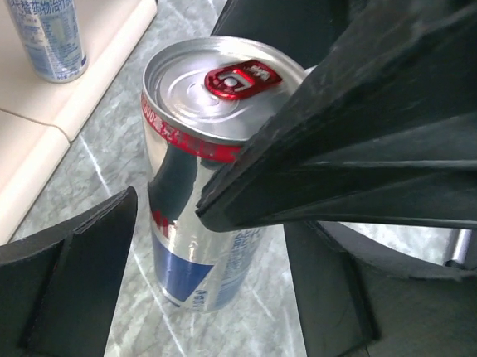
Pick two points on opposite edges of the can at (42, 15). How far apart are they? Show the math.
True span ≈ 5.2 cm
Opposite edges: (14, 26), (73, 3)
Apparent span = sqrt((73 - 14)^2 + (26 - 3)^2) = 63 px
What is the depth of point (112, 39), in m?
0.365
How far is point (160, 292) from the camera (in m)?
0.267
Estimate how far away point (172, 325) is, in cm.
25.7
